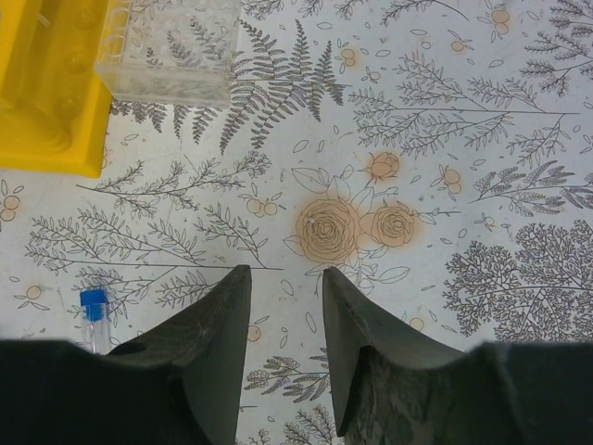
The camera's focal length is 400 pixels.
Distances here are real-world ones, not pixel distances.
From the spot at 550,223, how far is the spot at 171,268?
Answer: 24.2 cm
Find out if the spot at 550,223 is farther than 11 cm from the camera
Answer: Yes
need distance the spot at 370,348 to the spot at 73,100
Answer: 24.9 cm
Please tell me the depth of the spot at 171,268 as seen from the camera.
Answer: 24.1 cm
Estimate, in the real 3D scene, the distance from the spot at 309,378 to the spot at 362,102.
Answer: 18.0 cm
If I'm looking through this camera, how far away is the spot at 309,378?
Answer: 23.2 cm
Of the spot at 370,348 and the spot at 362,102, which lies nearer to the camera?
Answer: The spot at 370,348
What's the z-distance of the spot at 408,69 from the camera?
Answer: 27.9 cm
